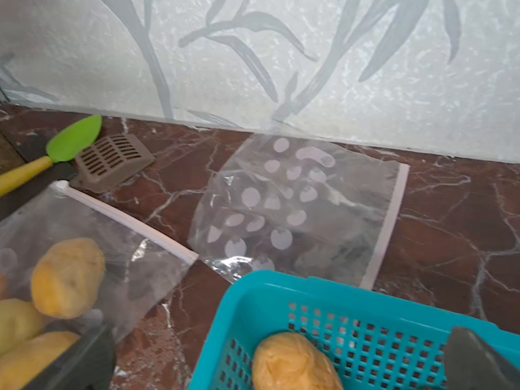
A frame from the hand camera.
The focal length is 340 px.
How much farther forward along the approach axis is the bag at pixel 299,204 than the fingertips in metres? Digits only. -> 0.305
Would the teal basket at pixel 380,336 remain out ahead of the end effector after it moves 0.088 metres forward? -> yes
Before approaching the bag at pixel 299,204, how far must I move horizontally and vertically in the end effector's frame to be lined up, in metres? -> right 0.027, down 0.170
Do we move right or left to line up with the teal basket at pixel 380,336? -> right
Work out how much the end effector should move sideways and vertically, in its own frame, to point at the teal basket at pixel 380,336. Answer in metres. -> right 0.080, down 0.155
